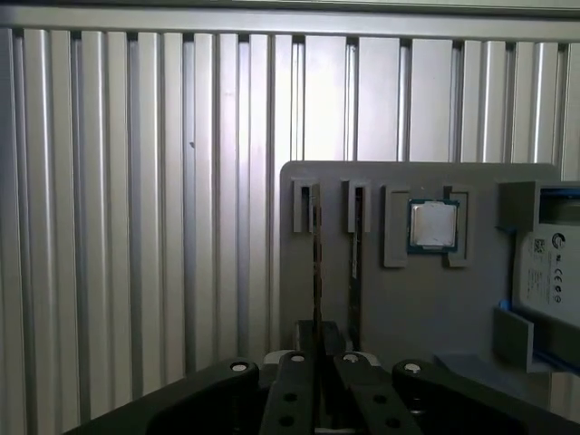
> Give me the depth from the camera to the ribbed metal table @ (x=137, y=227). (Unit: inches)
Maybe 10.3in.
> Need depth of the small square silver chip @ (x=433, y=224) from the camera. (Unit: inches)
Depth: 9.8in.
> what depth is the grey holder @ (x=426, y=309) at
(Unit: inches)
It's 10.4in away.
